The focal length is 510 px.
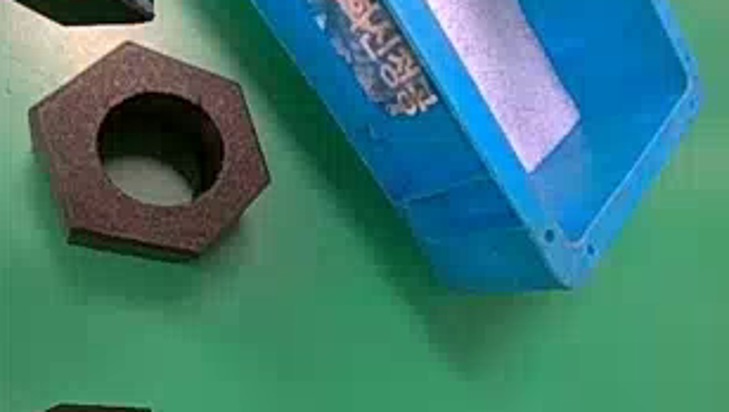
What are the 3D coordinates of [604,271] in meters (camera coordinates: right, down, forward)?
(0.215, 0.058, 0.441)

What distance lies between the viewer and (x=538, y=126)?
1.341 ft

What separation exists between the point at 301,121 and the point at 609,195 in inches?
7.61

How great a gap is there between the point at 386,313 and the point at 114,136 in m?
0.184

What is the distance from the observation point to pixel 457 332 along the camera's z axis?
35.0 cm

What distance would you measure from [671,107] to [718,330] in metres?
0.305

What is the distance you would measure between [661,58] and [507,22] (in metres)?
0.121

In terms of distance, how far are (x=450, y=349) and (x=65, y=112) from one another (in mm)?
260

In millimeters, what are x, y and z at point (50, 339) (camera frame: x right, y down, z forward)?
(-140, 60, 237)

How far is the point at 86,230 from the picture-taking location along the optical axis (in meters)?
0.205

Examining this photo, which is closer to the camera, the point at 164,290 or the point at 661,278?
the point at 164,290

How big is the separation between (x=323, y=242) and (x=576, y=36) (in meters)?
0.268

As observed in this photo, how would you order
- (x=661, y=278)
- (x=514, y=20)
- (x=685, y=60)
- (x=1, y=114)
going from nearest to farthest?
(x=1, y=114) < (x=685, y=60) < (x=514, y=20) < (x=661, y=278)

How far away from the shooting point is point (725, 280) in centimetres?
53.9

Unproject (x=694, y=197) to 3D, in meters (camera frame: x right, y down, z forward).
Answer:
(0.364, -0.009, 0.535)

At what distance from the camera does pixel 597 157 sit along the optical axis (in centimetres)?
35.4

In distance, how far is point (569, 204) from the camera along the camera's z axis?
317 mm

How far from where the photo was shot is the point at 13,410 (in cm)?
22.6

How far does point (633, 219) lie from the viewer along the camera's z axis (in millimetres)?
475

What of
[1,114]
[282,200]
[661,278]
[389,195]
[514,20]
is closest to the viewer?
[1,114]

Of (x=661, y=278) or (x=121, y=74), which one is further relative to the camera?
(x=661, y=278)

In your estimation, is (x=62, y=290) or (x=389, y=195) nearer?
(x=62, y=290)

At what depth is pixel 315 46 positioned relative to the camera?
0.306 m
